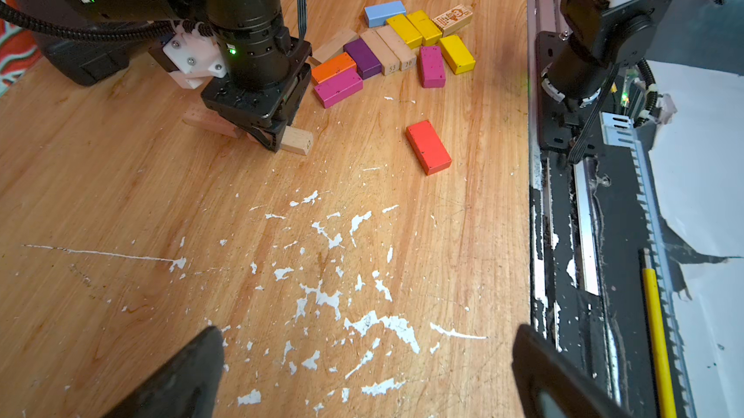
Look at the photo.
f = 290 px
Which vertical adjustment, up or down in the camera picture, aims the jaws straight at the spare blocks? up
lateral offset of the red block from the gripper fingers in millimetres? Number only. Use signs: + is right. +70
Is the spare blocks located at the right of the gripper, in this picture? yes
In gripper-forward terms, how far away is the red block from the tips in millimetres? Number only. 257
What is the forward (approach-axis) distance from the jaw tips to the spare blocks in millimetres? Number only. 392
